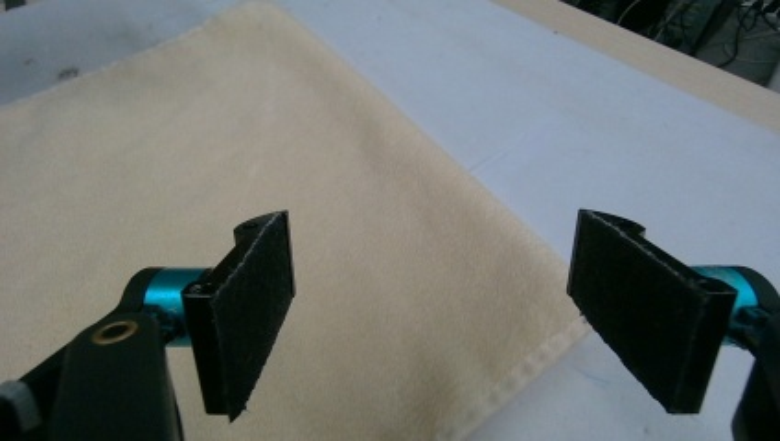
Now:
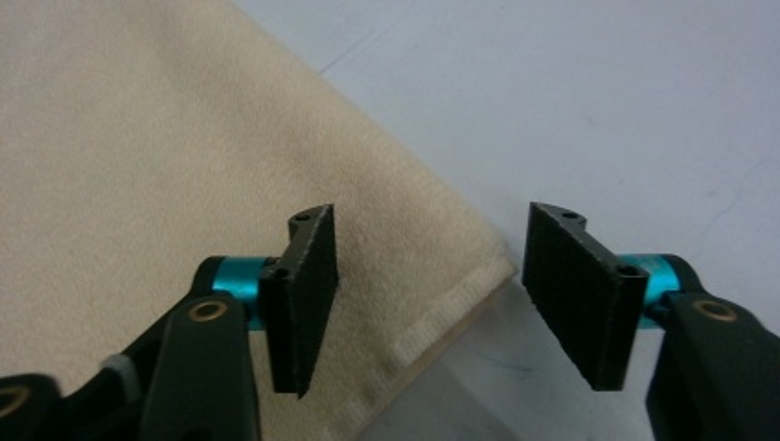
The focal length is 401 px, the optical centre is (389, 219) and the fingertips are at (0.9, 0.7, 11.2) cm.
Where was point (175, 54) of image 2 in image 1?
[375, 148]
